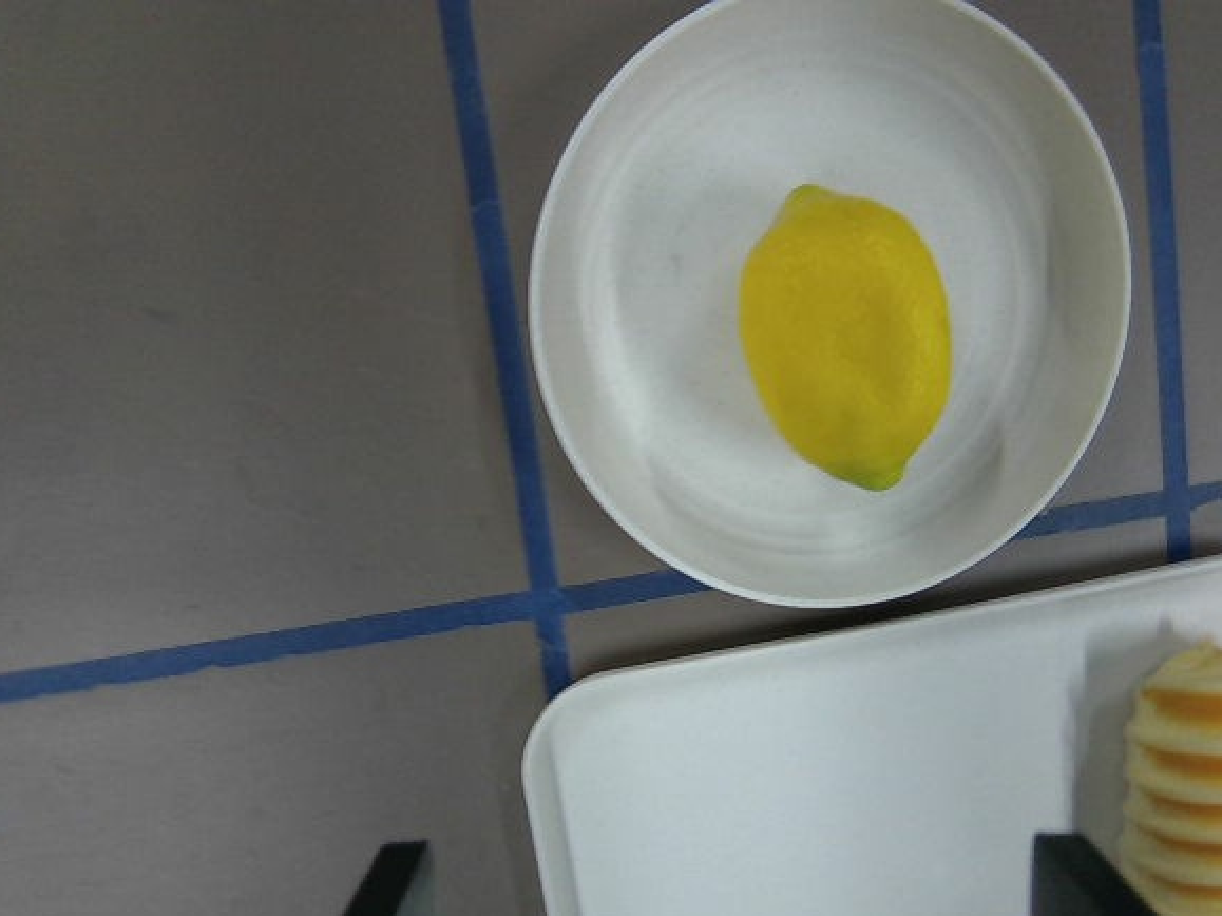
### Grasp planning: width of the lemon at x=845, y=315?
about 6.9 cm

